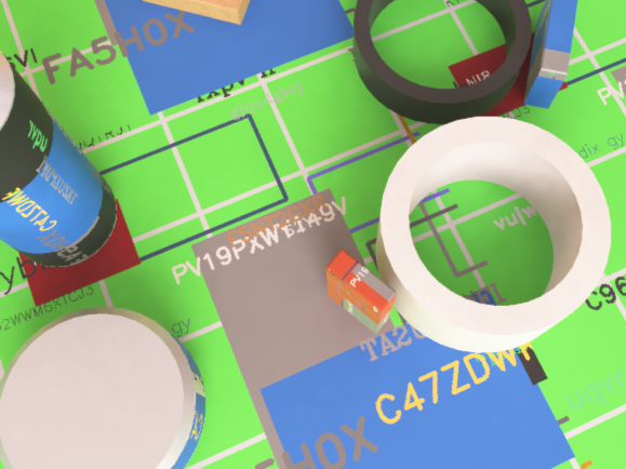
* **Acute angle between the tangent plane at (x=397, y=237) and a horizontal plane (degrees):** 0 deg
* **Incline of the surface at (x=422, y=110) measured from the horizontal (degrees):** 90 deg
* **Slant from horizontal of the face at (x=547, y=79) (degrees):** 90 deg
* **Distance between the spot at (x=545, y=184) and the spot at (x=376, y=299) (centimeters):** 10.6 centimetres
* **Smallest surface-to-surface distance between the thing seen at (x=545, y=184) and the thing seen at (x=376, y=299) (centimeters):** 0.5 centimetres
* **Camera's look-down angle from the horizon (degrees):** 73 deg
